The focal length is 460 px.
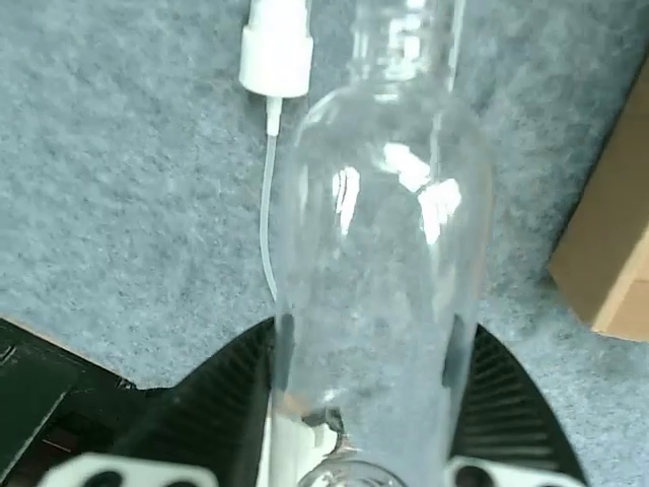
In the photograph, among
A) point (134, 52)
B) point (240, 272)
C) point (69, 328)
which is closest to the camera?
point (134, 52)

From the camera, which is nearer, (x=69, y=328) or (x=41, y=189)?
(x=41, y=189)

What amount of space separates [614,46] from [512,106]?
36 millimetres

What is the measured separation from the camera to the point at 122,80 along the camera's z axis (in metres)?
0.167

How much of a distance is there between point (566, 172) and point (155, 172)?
0.523 feet

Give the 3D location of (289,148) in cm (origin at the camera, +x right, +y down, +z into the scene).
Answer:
(-1.8, -3.6, 17.5)

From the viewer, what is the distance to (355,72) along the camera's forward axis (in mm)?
157

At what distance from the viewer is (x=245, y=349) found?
0.108 metres

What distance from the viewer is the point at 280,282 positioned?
8.06 inches

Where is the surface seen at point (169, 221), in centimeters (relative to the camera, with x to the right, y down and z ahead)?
(-7.1, -0.9, 19.4)

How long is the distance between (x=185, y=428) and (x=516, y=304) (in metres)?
0.162

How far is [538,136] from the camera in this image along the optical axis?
0.167 meters

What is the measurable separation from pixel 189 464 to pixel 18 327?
0.704ft

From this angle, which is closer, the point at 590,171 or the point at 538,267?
the point at 590,171

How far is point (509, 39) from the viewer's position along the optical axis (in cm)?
15.3

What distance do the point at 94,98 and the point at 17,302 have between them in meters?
0.117

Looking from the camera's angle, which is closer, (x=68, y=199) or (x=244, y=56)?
(x=244, y=56)

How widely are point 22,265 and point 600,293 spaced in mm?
238

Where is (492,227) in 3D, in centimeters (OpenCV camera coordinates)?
(6.3, -0.7, 18.6)

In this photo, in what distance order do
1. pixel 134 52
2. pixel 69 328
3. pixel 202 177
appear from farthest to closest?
pixel 69 328
pixel 202 177
pixel 134 52

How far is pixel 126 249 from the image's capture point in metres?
0.203

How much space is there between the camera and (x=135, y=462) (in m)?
0.072

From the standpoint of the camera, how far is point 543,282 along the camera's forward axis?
0.649 feet
